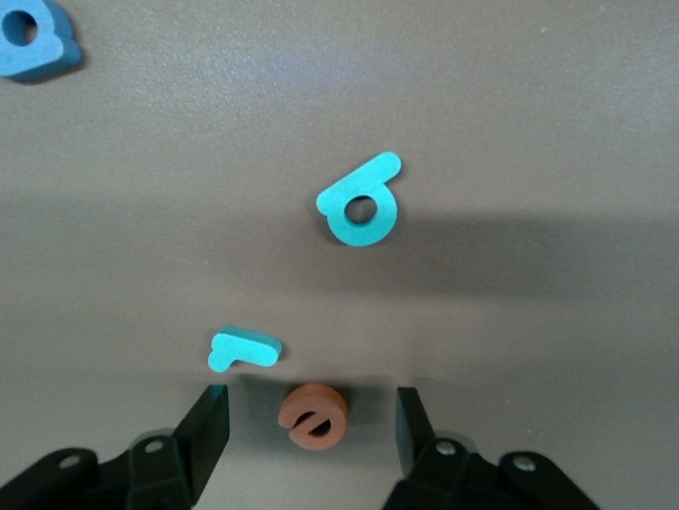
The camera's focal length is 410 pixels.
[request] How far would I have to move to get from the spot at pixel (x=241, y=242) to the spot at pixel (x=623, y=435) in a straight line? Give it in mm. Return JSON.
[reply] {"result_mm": 169}
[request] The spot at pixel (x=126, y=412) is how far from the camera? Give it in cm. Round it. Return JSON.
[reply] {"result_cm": 17}
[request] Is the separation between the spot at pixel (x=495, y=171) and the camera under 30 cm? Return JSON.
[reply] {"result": true}
